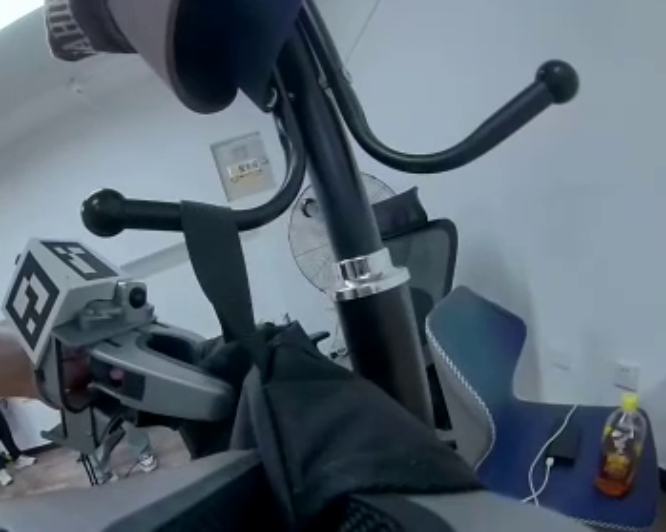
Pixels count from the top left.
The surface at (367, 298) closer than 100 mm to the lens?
nope
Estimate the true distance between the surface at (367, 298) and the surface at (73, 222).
2958 mm
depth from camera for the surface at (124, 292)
184 mm
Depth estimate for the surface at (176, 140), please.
2325 mm
